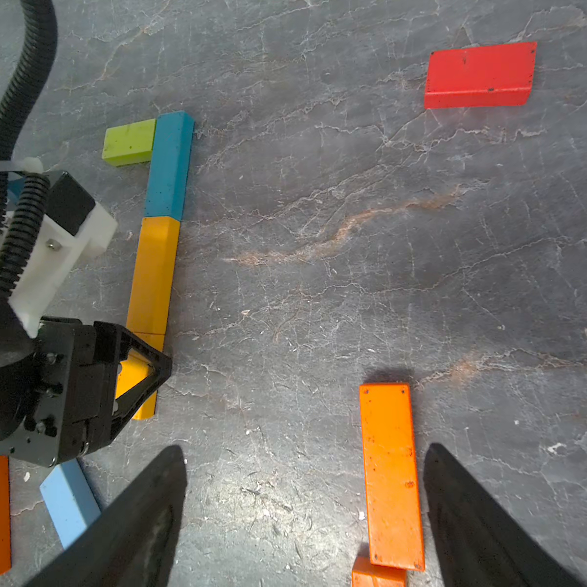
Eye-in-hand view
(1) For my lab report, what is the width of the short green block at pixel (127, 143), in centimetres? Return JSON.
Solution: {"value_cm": 3.5}
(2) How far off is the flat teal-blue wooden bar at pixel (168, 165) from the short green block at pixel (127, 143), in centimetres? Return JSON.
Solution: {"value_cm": 5.6}
